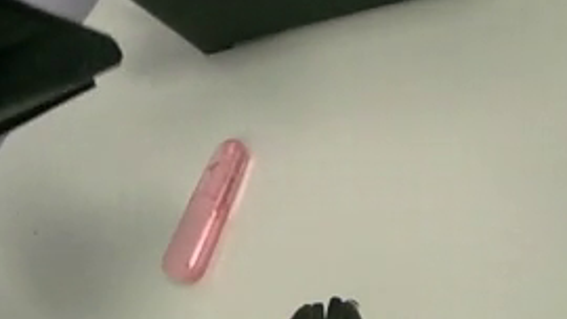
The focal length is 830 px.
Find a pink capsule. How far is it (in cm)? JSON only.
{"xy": [206, 215], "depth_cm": 46.0}
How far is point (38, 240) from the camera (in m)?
0.558
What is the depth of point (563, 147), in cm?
36.8
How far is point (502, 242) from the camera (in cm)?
36.6
